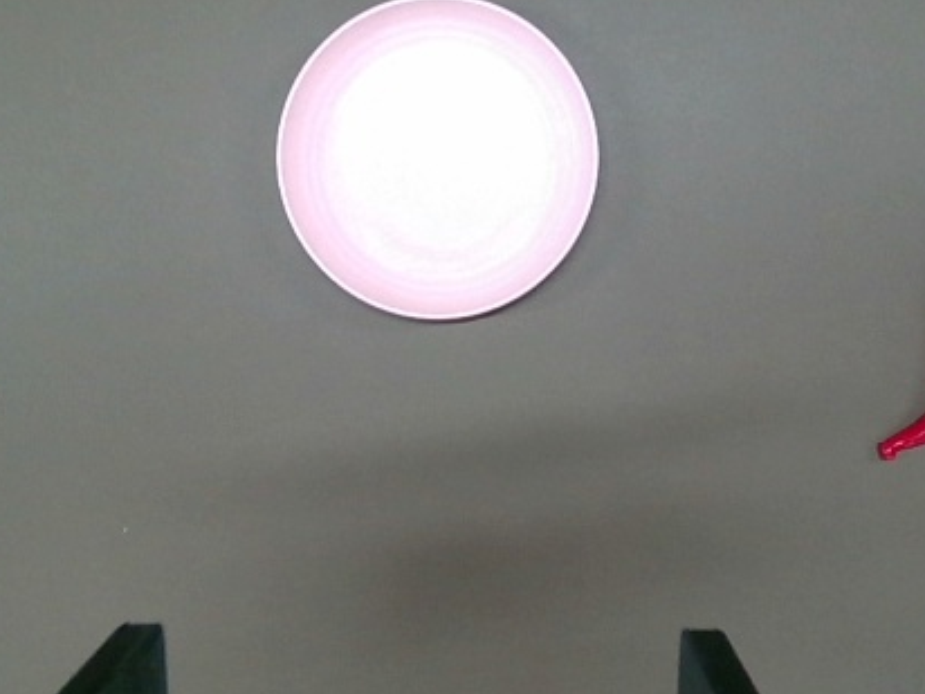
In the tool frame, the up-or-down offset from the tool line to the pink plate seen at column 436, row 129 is 5.8 inches up.
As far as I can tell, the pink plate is 21.6 inches from the camera.
